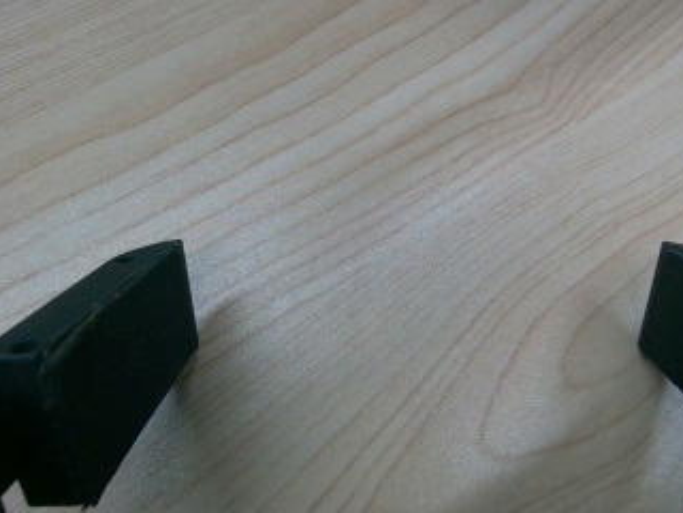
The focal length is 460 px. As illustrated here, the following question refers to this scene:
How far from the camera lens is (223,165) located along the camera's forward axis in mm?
86

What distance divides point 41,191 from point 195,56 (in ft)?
0.130

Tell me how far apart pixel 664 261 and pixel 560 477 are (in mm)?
33

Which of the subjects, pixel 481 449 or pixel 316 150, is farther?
pixel 316 150

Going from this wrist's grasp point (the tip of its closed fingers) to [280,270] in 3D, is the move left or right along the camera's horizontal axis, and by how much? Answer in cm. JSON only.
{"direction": "left", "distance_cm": 2.9}

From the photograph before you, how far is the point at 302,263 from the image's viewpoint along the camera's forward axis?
0.253 ft

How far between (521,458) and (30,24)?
0.129 meters

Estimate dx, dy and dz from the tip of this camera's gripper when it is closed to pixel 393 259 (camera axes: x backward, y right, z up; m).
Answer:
(0.035, -0.011, 0.006)

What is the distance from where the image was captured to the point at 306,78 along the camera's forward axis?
9.4 centimetres

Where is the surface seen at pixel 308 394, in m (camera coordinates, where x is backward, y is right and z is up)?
(-0.069, -0.005, -0.020)

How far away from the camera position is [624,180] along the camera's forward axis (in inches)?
3.12

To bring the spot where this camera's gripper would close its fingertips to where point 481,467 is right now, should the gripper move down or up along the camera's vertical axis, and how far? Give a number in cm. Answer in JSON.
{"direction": "down", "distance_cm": 2.3}

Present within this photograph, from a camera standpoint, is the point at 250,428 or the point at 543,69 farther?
the point at 543,69

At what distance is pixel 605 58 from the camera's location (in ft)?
0.297

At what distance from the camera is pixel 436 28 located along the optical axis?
0.097m

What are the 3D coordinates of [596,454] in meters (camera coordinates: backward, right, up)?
(-0.063, 0.036, -0.028)

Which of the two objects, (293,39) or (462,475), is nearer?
(462,475)

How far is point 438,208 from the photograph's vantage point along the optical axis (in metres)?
0.079

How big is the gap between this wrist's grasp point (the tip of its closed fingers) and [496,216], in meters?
0.037

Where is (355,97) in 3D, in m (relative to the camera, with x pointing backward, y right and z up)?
(-0.091, 0.003, 0.031)

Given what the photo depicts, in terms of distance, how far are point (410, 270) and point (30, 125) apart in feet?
0.257

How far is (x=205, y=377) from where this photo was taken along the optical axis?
71 millimetres

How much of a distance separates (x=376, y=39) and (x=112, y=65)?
0.181 feet

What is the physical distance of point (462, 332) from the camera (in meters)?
0.071

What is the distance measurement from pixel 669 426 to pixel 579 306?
0.021 metres
